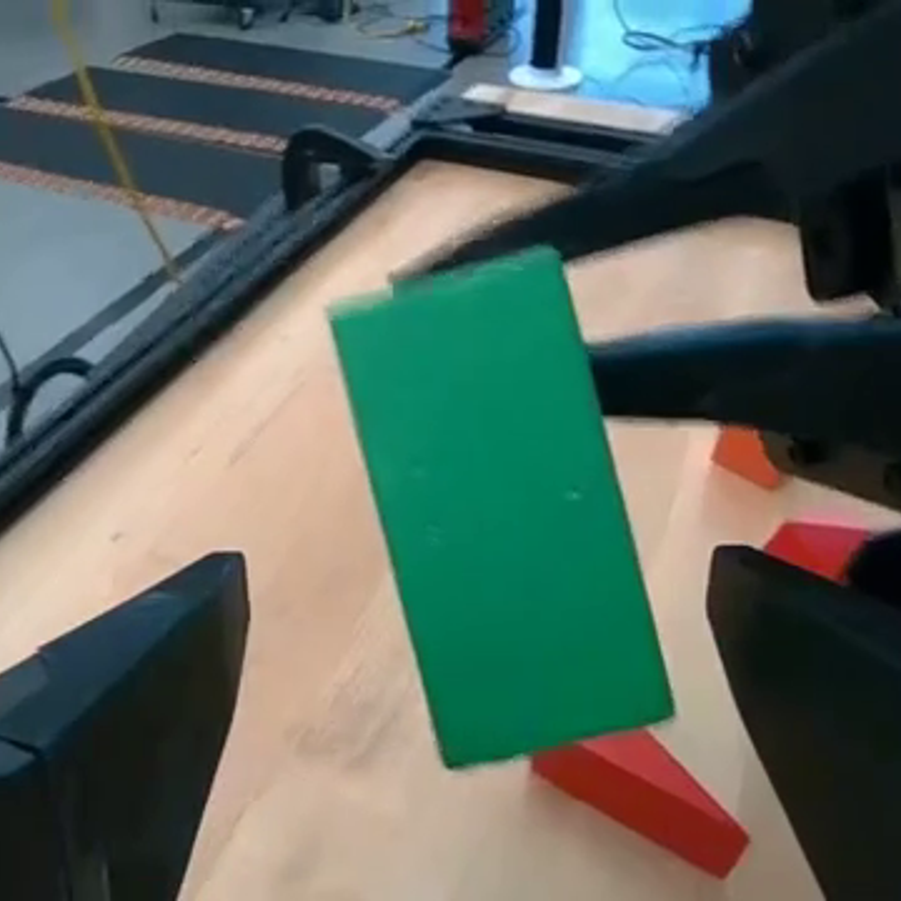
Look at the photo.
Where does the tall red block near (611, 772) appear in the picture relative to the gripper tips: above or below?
below
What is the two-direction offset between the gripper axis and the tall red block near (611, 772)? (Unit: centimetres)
5.2 right, 11.4 down
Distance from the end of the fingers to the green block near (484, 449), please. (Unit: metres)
0.022
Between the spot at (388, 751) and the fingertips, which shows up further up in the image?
the fingertips
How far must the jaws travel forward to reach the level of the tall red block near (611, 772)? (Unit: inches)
3.8
